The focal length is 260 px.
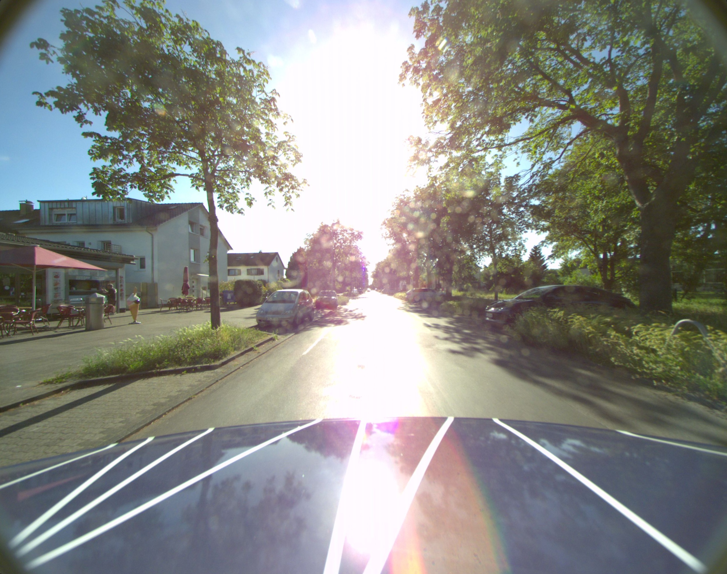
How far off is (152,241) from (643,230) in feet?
90.6

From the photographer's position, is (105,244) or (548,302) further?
(105,244)

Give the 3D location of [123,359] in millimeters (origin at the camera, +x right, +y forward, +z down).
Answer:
(-4898, 5174, 1404)

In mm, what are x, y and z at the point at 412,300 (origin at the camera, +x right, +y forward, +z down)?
(5659, 30433, 1264)

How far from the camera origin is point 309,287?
45.4 m

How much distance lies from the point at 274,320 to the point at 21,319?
9258 millimetres

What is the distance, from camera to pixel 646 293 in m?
6.58

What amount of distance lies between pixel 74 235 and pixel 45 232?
198 centimetres

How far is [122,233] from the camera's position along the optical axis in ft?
66.4

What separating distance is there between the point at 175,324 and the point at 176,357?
24.6ft

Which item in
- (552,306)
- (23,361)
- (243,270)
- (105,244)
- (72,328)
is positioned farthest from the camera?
(243,270)

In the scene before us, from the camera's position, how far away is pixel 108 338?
8255mm

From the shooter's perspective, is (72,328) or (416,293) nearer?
(72,328)

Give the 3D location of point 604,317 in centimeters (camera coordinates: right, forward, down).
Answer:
(600, 640, 68)

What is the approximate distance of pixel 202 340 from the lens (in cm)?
667

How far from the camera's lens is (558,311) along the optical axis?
23.3 feet

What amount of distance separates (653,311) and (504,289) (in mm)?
26344

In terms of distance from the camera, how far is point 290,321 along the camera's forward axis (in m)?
10.3

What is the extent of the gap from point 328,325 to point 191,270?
1940 centimetres

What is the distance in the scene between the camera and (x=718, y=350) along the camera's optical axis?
11.2ft

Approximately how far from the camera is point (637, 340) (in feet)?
16.1

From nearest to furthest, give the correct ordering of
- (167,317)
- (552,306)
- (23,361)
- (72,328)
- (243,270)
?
(23,361) < (552,306) < (72,328) < (167,317) < (243,270)

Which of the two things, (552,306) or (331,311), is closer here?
(552,306)
